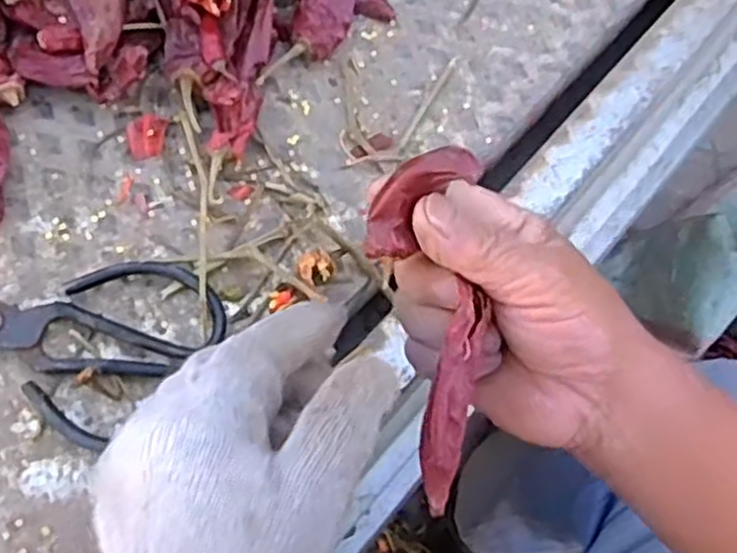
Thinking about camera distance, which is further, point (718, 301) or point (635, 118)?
point (718, 301)

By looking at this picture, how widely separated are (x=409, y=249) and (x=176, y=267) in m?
0.168

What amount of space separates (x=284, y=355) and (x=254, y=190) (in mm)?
191

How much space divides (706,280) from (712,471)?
0.705m

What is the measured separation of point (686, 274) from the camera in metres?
0.966

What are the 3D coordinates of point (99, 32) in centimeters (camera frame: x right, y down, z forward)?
(-16.0, -14.5, 45.8)

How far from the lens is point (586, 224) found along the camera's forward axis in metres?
0.741

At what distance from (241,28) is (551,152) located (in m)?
0.218

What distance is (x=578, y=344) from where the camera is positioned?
306 millimetres

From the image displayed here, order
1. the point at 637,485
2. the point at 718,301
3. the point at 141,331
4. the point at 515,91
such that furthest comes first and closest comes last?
the point at 718,301 > the point at 515,91 > the point at 141,331 > the point at 637,485

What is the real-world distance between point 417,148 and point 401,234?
19.7 cm

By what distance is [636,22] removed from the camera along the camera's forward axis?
56.1 cm

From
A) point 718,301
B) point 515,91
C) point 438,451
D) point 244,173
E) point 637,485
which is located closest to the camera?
point 438,451

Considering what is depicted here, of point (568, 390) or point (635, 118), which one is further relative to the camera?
point (635, 118)

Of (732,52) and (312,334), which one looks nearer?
(312,334)

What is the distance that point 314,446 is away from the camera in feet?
0.892

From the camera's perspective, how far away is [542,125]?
51.9cm

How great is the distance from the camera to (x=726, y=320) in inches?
37.71

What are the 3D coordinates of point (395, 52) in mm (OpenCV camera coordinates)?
(18, -152, 523)

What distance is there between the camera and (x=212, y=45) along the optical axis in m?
0.461

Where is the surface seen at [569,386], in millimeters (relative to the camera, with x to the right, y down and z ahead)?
(83, 46, 319)

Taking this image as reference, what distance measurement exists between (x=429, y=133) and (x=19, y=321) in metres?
0.269

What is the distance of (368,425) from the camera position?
0.279 meters
